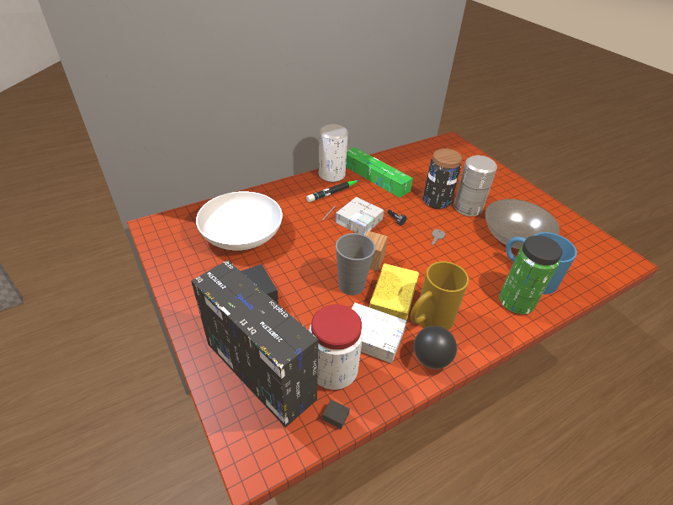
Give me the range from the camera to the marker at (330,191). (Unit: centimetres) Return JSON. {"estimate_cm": 102.1}
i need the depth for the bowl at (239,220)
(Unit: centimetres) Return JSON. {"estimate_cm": 94.4}
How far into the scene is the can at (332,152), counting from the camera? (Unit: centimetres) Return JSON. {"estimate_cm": 101.1}
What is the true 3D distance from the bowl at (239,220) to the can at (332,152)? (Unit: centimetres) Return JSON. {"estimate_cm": 26.4}
